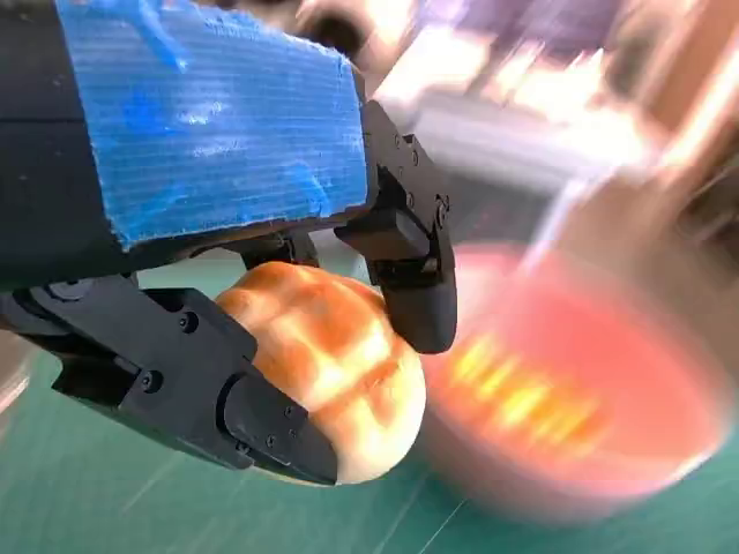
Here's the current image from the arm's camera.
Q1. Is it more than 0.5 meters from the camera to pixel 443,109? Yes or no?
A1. Yes.

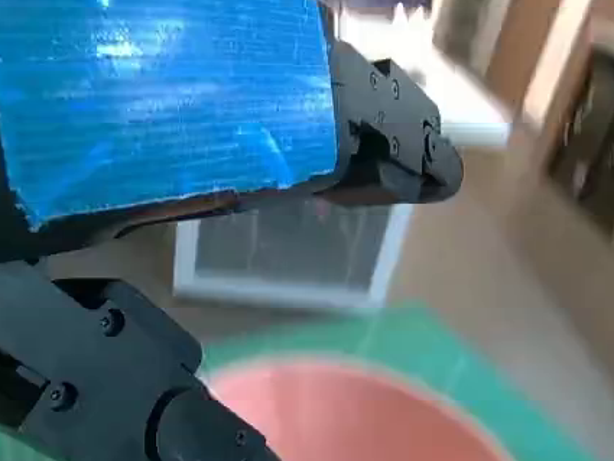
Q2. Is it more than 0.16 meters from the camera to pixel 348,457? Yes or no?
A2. Yes.

